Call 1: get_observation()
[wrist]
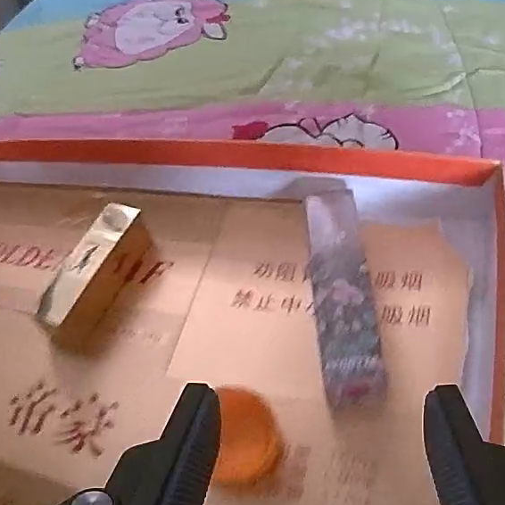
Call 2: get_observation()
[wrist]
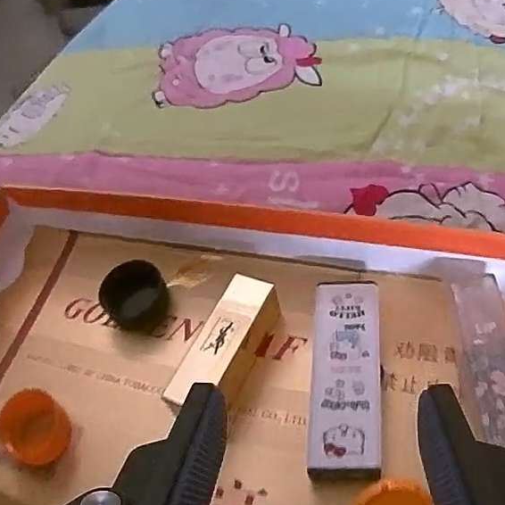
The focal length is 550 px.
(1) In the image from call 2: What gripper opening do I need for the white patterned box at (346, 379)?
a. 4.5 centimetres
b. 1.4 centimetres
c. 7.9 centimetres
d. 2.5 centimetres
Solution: d. 2.5 centimetres
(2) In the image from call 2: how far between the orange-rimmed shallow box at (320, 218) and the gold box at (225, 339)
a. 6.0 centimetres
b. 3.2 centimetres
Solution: a. 6.0 centimetres
